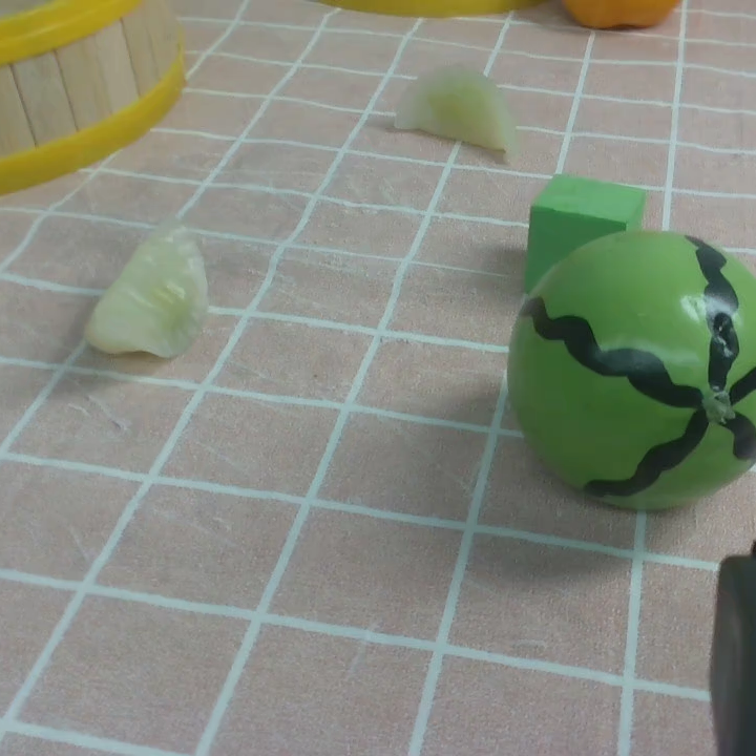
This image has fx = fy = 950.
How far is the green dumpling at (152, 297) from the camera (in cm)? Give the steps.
Physical size ≈ 3.3 cm
Edges: (120, 273), (200, 333)
Size in pixels = sqrt((200 - 120)^2 + (333 - 273)^2) = 100 px
Distance from the camera = focal length * physical size / size in pixels = 950 * 3.3 / 100 = 31.4 cm
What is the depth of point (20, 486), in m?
0.28
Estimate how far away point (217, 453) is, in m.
0.29
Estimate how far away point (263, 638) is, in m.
0.25
